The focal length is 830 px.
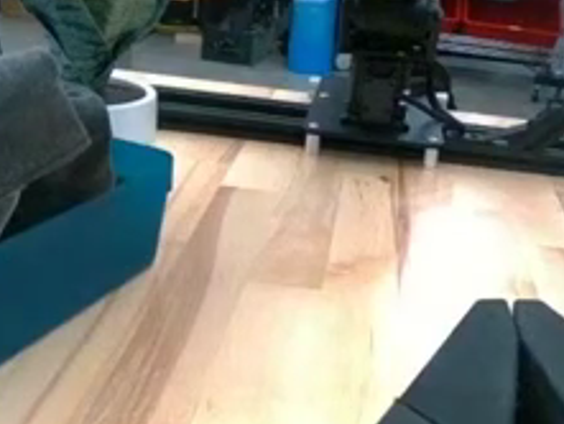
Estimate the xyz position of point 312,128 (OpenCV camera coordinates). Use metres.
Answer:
(0.031, -0.075, 0.757)

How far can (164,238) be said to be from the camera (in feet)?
1.86

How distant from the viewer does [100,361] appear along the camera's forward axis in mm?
433

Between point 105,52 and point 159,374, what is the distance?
0.839 ft

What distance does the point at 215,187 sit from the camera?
65.4 centimetres

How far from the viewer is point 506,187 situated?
2.299 feet

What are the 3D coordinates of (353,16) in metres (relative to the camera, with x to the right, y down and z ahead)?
(0.064, -0.170, 0.719)

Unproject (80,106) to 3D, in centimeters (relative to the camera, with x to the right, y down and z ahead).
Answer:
(-9.4, -5.1, 42.2)

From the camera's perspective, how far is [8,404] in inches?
15.66

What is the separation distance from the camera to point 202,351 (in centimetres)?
44.4

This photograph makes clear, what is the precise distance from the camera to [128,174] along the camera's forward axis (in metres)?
0.51

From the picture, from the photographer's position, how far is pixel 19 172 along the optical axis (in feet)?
1.29

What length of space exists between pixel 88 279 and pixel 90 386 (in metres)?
0.08

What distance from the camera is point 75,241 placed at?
449mm
